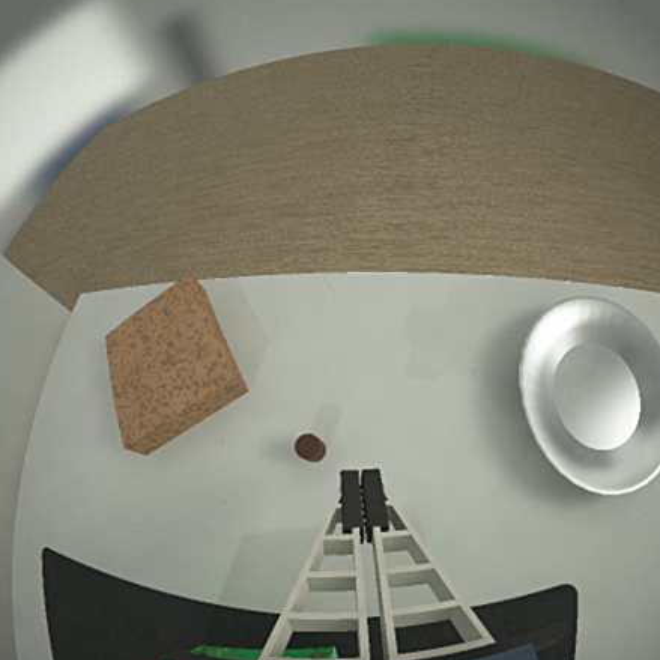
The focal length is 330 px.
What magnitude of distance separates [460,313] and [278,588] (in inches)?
9.63

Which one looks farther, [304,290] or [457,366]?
[304,290]

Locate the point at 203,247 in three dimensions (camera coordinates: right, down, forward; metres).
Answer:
(-0.585, -0.390, 1.437)

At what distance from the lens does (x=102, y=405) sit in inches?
10.92

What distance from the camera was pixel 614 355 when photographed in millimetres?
197

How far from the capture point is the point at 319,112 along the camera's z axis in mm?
1950

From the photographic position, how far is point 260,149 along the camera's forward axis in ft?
5.94

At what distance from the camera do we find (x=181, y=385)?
23.1cm

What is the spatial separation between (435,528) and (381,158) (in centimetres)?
167.4

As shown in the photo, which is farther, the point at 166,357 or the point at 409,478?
the point at 166,357

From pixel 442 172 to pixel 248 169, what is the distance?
1.05 m

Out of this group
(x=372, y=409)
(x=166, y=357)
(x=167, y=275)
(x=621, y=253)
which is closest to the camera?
(x=372, y=409)

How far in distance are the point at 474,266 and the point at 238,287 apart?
1.00 metres

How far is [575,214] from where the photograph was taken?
3.702 feet

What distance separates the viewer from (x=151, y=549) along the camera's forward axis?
19.9 centimetres

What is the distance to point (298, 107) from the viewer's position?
2068 mm

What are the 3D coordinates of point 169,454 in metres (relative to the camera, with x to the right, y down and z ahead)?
(-0.134, 0.101, 0.238)

